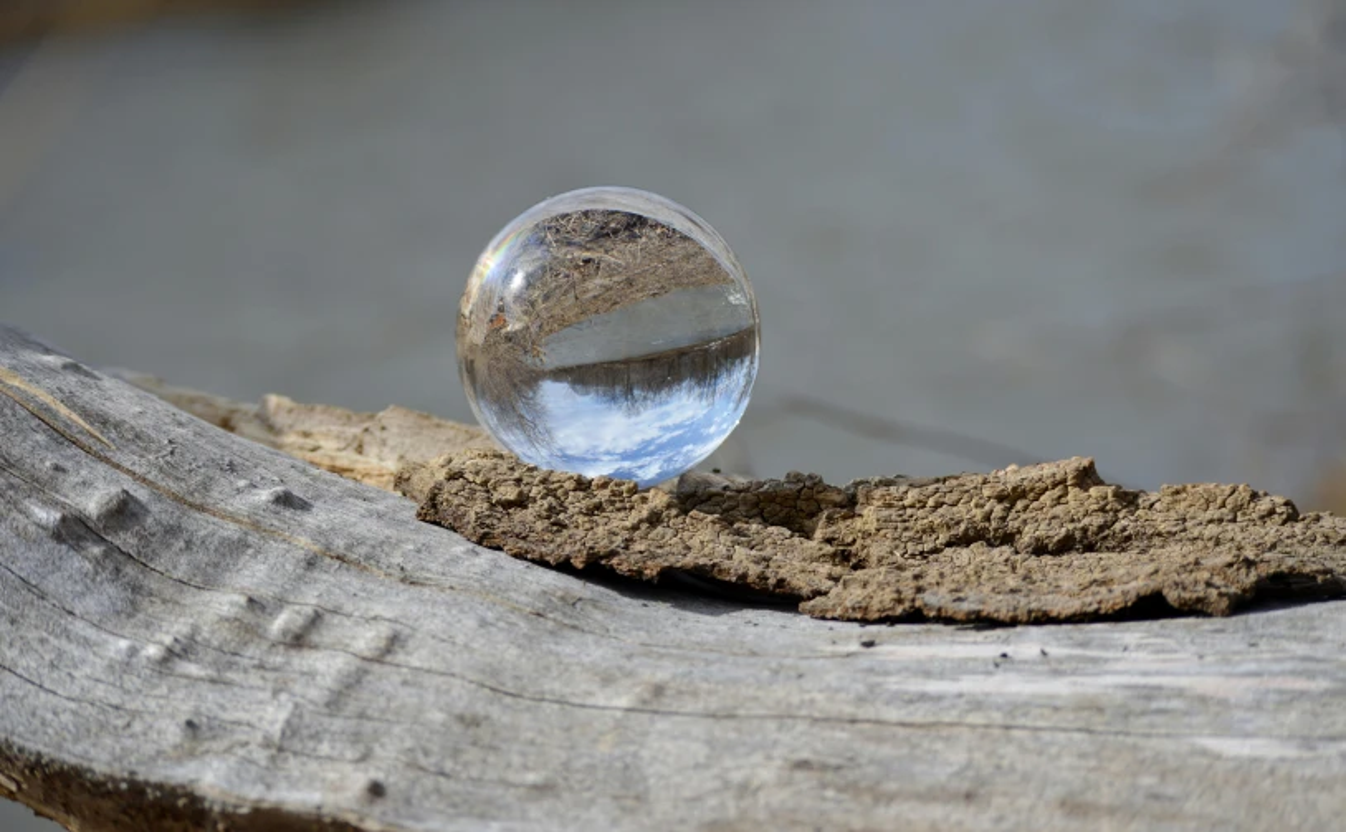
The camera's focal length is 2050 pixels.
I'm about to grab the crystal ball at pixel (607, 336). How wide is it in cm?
I'd put it at 8.0 cm.

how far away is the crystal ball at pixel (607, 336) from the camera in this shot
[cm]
Its depth is about 53.5 cm.

